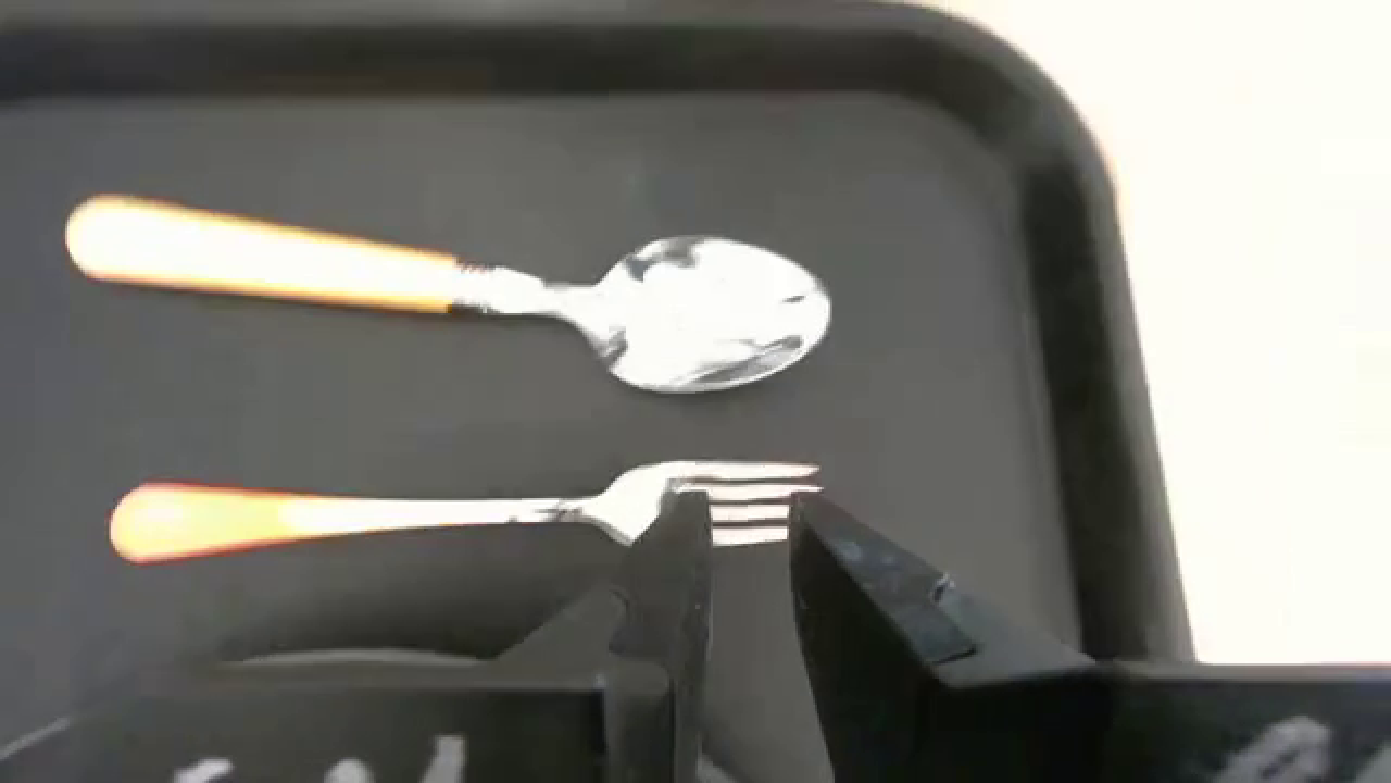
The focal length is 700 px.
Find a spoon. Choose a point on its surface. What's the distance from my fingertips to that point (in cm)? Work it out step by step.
Where the fingertips would meet: pixel (759, 515), depth ≈ 10.9 cm
Spoon: pixel (703, 316), depth ≈ 19.6 cm
Ahead = object depth - fingertip depth = 19.6 - 10.9 = 8.7 cm
Right of the fingertips ≈ -0.7 cm
Down from the fingertips ≈ -4.1 cm
Total distance = sqrt(ahead^2 + right^2 + down^2) = sqrt(8.7^2 + (-0.7)^2 + (-4.1)^2) = 9.6 cm
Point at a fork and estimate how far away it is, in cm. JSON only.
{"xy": [177, 520], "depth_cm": 17.2}
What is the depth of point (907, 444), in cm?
20.1
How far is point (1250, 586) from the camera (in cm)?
21.5
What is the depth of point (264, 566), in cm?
17.4
